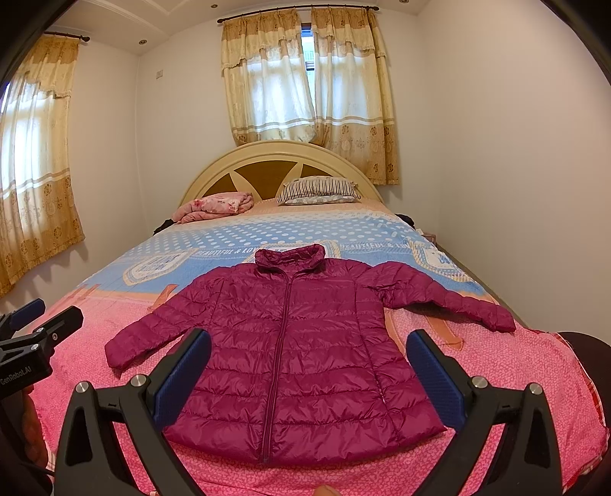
**Question:** So how far away from us is the spot at pixel x=181, y=147 in this picture? In m, please.
**Answer:** 1.83

**Question:** For the spot at pixel x=272, y=217 and the spot at pixel x=172, y=242, whose distance to the camera is larger?
**Answer:** spot at pixel x=272, y=217

**Question:** Which is at a greater distance from the camera, the spot at pixel x=358, y=413 or the spot at pixel x=248, y=110?
**Answer:** spot at pixel x=248, y=110

**Question:** Estimate the distance from the camera to the spot at pixel x=282, y=246. In m, please.
**Answer:** 0.87

**Question:** Estimate the distance from the camera to the spot at pixel x=205, y=166. In m, please.
**Answer:** 1.90

**Question:** Please determine how far apart the spot at pixel x=358, y=413 and the spot at pixel x=272, y=217 are. In m, please.
**Answer:** 1.22

**Question:** Next, the distance between the spot at pixel x=248, y=110 and the spot at pixel x=205, y=166. In m, please.
**Answer:** 0.64

